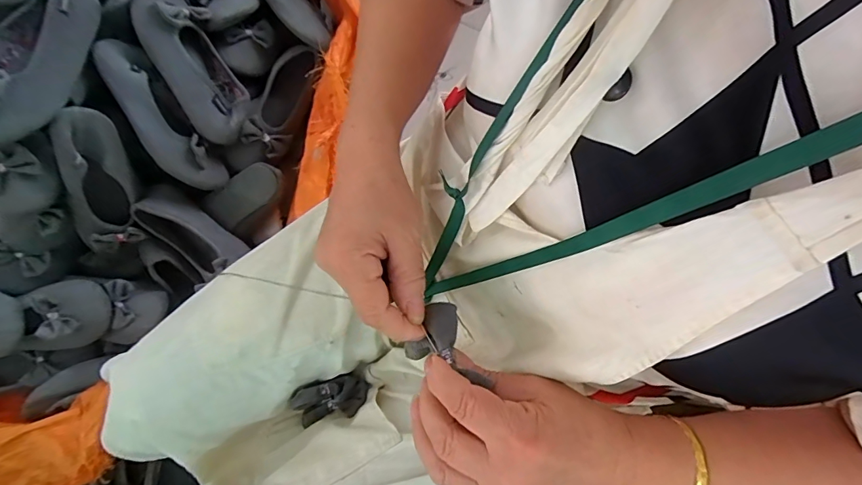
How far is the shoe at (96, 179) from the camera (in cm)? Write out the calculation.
Edge pixels: (74, 106), (116, 249)
Real size across the view ≈ 21.1 cm
Apparent size = √((116 − 74)² + (249 − 106)²) = 149 px
Focal length ≈ 430 px
Depth = focal length × real size / apparent size = 430 × 21.1 / 149 = 60.9 cm
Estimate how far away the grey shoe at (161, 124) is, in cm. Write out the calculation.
Edge pixels: (102, 40), (208, 190)
Real size across the view ≈ 27.1 cm
Apparent size = √((208 − 102)² + (190 − 40)²) = 184 px
Depth = focal length × real size / apparent size = 430 × 27.1 / 184 = 63.3 cm
